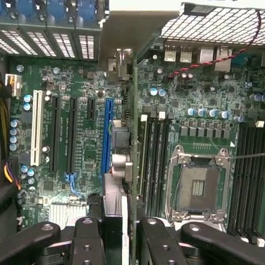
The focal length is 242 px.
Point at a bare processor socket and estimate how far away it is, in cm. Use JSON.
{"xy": [202, 184], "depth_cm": 29.7}
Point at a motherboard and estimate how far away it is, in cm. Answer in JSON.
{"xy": [76, 93], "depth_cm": 28.4}
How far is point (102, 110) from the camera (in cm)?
28.6
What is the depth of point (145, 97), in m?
0.286
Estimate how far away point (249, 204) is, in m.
0.296
